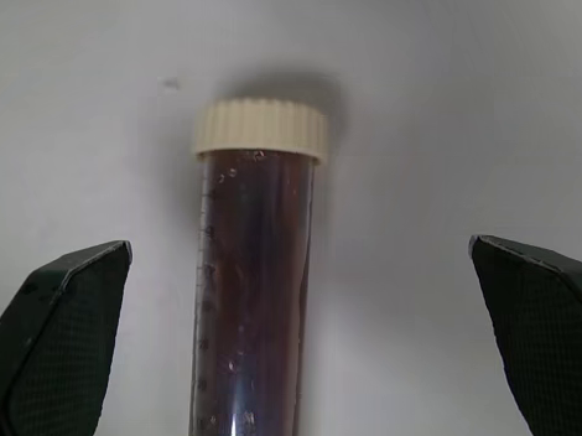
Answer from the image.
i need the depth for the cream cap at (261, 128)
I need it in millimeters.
118 mm

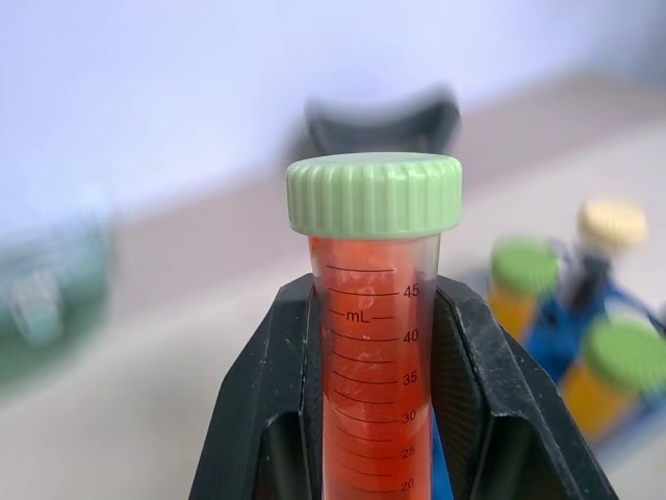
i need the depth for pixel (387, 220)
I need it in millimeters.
71 mm

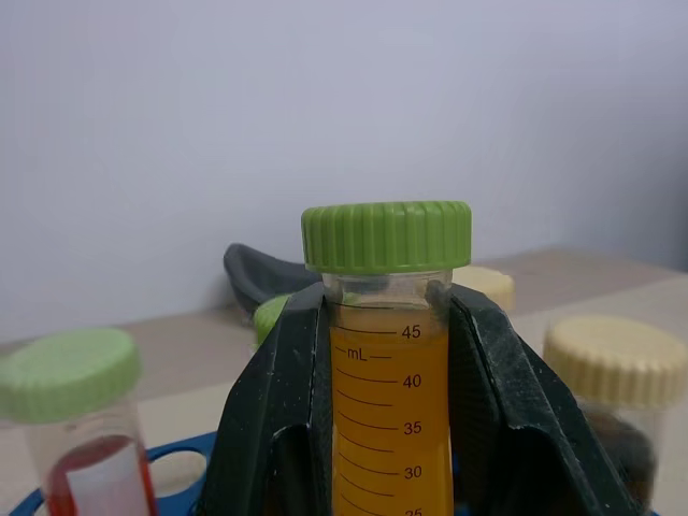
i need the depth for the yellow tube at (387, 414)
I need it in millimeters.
85 mm

